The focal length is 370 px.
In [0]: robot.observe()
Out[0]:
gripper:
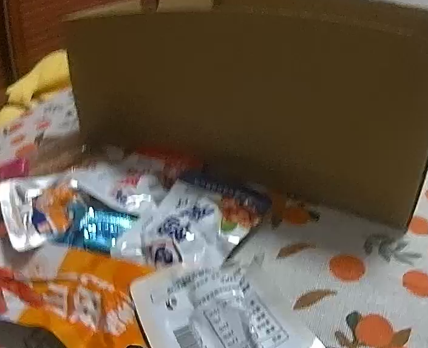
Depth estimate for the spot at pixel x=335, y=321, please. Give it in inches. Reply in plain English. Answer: From the lens, the spot at pixel x=335, y=321 is about 6.4 inches away.
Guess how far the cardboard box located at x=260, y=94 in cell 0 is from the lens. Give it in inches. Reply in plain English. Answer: The estimated depth of the cardboard box located at x=260, y=94 in cell 0 from the camera is 8.9 inches.
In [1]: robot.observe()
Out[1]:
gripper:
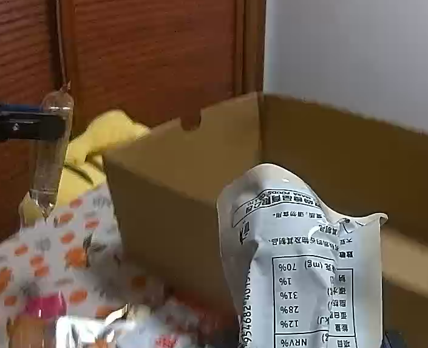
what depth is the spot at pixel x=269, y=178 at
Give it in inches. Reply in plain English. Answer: The spot at pixel x=269, y=178 appears at a camera distance of 4.8 inches.
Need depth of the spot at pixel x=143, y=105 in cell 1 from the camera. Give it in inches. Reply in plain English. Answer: The image puts the spot at pixel x=143, y=105 in cell 1 at a depth of 43.9 inches.
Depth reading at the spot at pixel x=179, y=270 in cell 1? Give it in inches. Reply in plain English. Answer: The distance from the camera to the spot at pixel x=179, y=270 in cell 1 is 12.4 inches.
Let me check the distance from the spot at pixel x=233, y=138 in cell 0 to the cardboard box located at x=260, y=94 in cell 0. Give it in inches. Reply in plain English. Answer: As the crow flies, the spot at pixel x=233, y=138 in cell 0 to the cardboard box located at x=260, y=94 in cell 0 is 1.6 inches.
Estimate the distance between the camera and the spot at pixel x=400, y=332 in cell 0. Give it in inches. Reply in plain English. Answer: The camera sees the spot at pixel x=400, y=332 in cell 0 at a depth of 6.0 inches.
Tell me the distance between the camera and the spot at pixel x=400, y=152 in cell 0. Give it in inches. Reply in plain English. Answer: The spot at pixel x=400, y=152 in cell 0 appears at a camera distance of 7.5 inches.
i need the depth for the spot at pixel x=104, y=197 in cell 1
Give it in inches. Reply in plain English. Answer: The image puts the spot at pixel x=104, y=197 in cell 1 at a depth of 20.5 inches.
